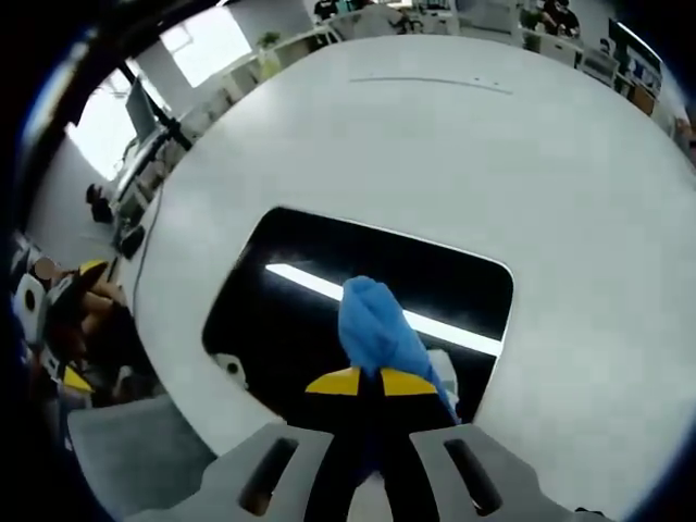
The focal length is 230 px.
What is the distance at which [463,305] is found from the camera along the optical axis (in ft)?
0.439

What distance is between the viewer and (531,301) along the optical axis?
12.5 cm

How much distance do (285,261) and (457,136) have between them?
22.0cm

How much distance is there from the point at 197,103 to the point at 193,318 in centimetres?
493.9

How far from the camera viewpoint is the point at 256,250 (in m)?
0.201

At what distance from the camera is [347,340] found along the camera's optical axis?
0.385 ft

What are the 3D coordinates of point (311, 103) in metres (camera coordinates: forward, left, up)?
(0.331, 0.086, 0.293)

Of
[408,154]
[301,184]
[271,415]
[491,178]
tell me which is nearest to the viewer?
[271,415]

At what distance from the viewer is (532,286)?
129 millimetres

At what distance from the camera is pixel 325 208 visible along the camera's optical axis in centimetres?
20.4

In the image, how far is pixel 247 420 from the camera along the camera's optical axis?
139 millimetres

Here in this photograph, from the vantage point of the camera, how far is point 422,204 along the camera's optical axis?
0.180m

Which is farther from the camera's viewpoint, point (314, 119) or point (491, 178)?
point (314, 119)

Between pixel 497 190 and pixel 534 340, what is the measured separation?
127 mm

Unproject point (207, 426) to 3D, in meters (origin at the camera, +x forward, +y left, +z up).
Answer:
(0.142, 0.146, -0.154)

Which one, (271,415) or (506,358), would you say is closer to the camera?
(506,358)

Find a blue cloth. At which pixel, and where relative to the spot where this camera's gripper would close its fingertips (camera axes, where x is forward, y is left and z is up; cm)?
(375, 326), offset (-1.5, 0.3, 2.5)

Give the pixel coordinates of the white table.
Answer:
(456, 141)

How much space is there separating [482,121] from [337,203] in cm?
21.0
